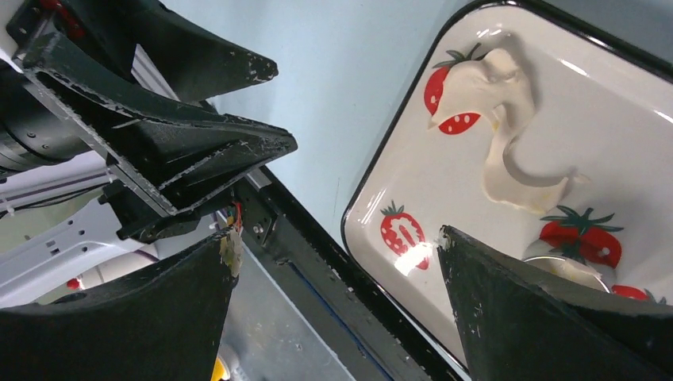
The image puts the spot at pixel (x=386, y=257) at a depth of 345 mm.
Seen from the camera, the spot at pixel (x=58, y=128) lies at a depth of 178 mm.
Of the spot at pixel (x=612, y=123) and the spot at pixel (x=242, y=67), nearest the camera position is the spot at pixel (x=612, y=123).
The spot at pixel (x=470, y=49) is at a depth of 230 mm.
